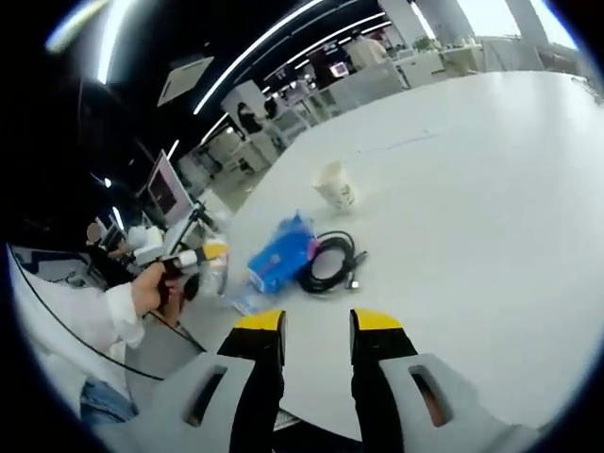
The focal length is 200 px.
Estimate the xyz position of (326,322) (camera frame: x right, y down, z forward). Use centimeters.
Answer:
(1.6, 13.7, 24.2)

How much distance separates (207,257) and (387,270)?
0.966 ft

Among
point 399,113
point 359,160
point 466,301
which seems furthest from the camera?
point 399,113

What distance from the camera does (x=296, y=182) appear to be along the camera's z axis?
63.5 cm

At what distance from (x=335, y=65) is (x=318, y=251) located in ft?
10.836

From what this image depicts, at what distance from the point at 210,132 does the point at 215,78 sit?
1.599 metres

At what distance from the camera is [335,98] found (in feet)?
3.679

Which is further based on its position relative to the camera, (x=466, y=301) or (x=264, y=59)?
(x=264, y=59)

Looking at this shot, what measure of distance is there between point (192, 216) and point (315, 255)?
0.479 m

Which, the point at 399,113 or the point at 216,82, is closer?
the point at 399,113

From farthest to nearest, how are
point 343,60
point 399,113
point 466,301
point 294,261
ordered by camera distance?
point 343,60 → point 399,113 → point 294,261 → point 466,301

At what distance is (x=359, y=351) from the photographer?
68 mm

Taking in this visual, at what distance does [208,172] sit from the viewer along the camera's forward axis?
478.8 cm

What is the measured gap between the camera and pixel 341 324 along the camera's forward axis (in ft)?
0.750

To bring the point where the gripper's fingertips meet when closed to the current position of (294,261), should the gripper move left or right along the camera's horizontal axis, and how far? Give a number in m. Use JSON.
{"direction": "left", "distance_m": 0.042}

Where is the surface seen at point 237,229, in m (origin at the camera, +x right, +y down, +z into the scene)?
(-0.261, 0.034, 0.646)

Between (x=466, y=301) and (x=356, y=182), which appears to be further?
(x=356, y=182)

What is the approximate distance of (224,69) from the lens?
3158 millimetres

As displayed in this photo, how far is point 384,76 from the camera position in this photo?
92.0 centimetres

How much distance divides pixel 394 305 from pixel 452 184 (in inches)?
8.66

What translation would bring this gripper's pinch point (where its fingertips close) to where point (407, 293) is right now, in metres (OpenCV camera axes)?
(0.100, 0.032, 0.081)

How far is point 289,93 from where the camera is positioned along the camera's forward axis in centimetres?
322.1

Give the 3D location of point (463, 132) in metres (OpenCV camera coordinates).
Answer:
(0.350, -0.204, 0.337)

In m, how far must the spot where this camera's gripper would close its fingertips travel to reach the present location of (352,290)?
0.142

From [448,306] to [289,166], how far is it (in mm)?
758

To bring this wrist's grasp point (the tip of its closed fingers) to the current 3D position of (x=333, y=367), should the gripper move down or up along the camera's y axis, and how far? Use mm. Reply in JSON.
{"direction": "down", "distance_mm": 119}

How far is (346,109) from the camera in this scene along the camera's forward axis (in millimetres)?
1129
